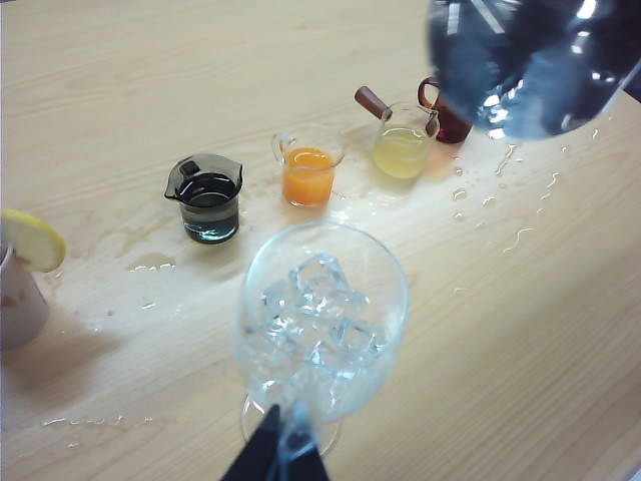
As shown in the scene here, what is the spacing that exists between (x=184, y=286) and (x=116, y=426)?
0.117m

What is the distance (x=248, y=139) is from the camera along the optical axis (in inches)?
19.49

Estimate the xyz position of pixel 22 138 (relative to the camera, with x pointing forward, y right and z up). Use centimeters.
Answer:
(45.4, -30.5, 10.2)

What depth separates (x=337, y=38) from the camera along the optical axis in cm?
62.2

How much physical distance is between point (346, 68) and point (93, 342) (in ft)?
1.419

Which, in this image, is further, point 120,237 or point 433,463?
point 120,237

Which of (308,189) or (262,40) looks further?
(262,40)

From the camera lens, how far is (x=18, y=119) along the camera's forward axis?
46.8 cm

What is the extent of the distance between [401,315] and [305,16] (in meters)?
0.463

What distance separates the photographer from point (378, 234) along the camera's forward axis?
1.462ft

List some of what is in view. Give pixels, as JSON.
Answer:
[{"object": "whitish translucent ice cubes", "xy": [318, 322]}]

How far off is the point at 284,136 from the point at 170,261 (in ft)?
0.621

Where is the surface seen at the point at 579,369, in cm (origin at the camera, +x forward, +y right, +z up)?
(39.1, 21.4, -10.9)

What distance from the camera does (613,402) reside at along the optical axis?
1.242 ft

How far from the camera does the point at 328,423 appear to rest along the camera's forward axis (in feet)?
1.109

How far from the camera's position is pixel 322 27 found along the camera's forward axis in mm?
632

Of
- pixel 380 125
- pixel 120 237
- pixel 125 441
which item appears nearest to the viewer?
pixel 125 441

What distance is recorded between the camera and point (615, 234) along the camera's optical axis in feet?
1.592
